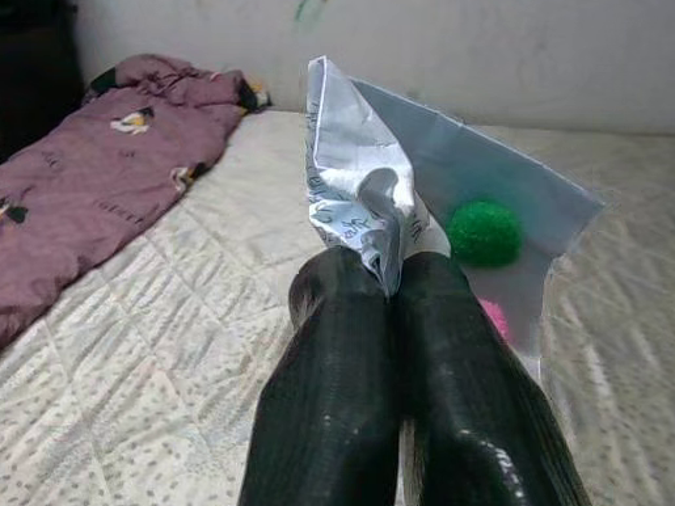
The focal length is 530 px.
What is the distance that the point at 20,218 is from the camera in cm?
89.1

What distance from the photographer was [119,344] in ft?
2.186

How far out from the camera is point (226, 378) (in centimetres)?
61.4

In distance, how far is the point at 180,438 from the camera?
0.545m

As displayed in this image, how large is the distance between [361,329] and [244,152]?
1164 mm

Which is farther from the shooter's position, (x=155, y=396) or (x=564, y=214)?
(x=155, y=396)

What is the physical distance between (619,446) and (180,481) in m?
0.435

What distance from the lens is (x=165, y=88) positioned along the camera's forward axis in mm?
1373

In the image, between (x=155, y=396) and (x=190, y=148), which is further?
(x=190, y=148)

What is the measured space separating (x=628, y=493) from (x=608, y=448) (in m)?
0.049

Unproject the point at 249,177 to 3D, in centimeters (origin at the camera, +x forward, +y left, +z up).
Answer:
(108.1, 17.8, 15.3)

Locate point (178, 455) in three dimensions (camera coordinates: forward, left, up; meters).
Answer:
(0.528, 0.156, -0.199)

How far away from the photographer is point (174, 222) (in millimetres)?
926

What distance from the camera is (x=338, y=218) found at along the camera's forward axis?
9.6cm

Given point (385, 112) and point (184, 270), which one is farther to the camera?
point (184, 270)

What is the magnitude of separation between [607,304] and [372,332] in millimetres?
767

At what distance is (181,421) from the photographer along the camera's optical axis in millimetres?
564

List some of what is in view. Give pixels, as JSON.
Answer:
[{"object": "clear plastic bag", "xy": [443, 215]}]
